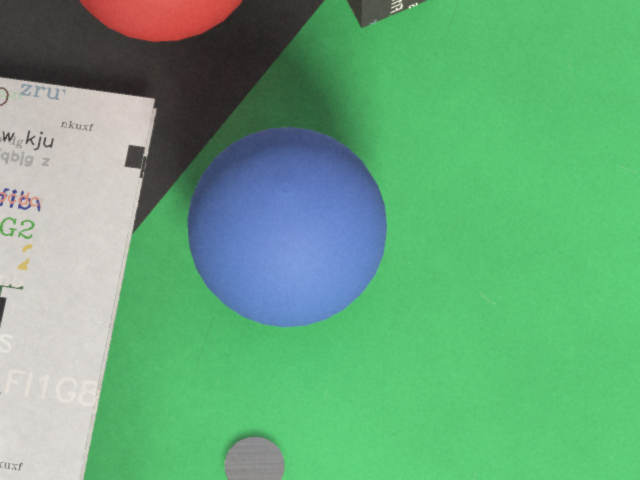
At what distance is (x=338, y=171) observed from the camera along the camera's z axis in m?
0.766

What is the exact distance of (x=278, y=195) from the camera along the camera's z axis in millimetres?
757

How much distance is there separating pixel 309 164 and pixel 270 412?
0.092 metres

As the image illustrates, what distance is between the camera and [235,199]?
76.1 cm

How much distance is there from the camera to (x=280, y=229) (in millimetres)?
756

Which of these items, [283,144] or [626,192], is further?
[626,192]

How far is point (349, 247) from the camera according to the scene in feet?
2.505

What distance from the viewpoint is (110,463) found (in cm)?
79.3

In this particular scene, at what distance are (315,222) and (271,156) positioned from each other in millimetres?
27

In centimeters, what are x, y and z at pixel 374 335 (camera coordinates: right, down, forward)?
(1.9, 3.3, 81.0)

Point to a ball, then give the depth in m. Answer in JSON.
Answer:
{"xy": [287, 227], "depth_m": 0.756}

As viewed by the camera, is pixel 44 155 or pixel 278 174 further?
pixel 44 155

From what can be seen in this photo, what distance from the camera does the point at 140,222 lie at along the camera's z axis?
826mm

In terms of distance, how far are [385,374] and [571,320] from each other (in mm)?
67

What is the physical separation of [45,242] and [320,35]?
127 millimetres

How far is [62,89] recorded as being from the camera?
0.834 m

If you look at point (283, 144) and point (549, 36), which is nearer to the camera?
point (283, 144)

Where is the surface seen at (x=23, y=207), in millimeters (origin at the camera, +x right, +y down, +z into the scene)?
(-103, -11, 818)
